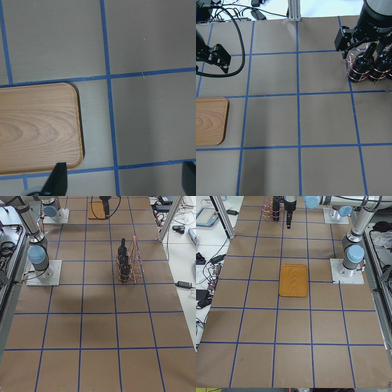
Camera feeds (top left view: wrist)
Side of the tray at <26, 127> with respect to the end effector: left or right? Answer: left
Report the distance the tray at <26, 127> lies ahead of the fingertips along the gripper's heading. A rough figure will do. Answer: 32 centimeters
